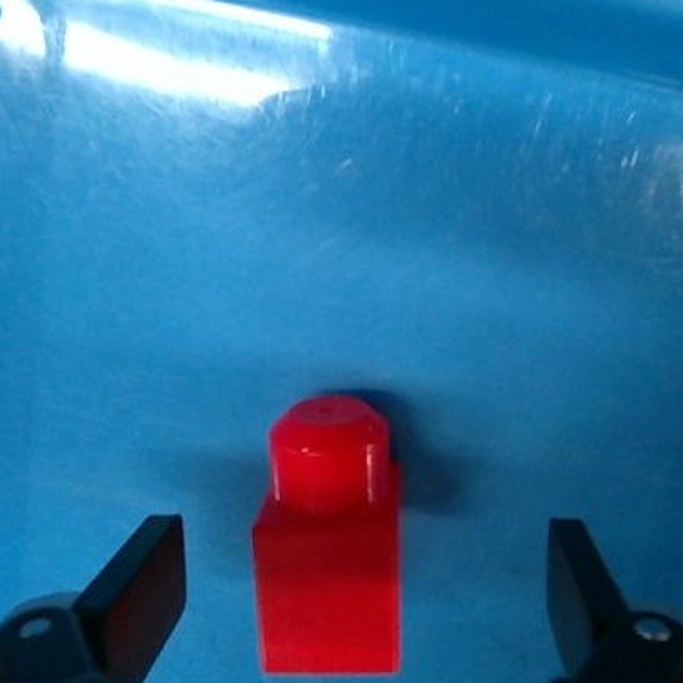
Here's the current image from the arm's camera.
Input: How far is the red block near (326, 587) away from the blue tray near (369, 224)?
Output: 78 millimeters
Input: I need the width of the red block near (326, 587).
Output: 30 millimeters
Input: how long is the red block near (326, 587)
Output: 59 millimeters
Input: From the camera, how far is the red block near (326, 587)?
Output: 146 millimeters
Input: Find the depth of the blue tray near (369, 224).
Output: 157 millimeters
